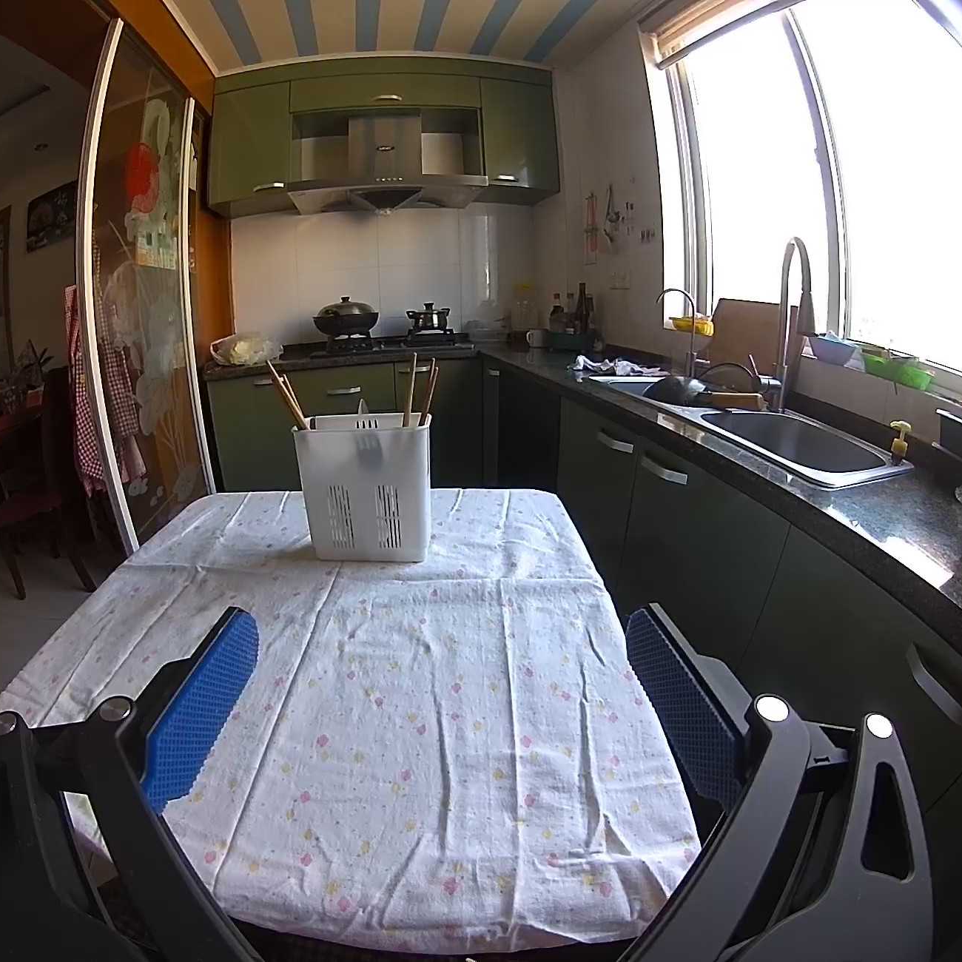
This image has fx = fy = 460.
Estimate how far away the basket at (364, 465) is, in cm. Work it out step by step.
True size ~ 13.9 cm
Edges: (301, 486), (429, 487)
Apparent size = sqrt((429 - 301)**2 + (487 - 486)**2) = 128 px
Depth = focal length * true size / apparent size = 460 * 13.9 / 128 = 50.0 cm
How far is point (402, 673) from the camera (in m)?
0.350
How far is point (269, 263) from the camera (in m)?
2.157
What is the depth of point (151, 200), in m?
1.183
